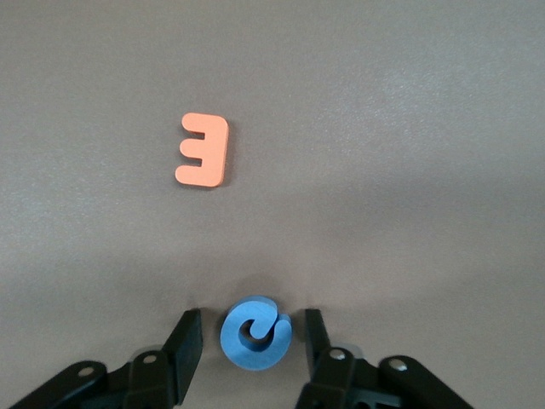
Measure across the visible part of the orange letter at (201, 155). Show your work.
True span ~ 3.1 cm
Endpoints: (198, 184), (206, 114)
Apparent span = sqrt((206 - 198)**2 + (184 - 114)**2) = 70 px
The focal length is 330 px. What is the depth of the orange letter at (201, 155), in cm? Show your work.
Distance = focal length * true span / apparent span = 330 * 3.1 / 70 = 14.6 cm
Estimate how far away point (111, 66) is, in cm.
15.2
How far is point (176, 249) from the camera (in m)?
0.156
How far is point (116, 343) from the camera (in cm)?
15.6
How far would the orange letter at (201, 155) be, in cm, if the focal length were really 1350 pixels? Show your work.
Distance = focal length * true span / apparent span = 1350 * 3.1 / 70 = 59.8 cm
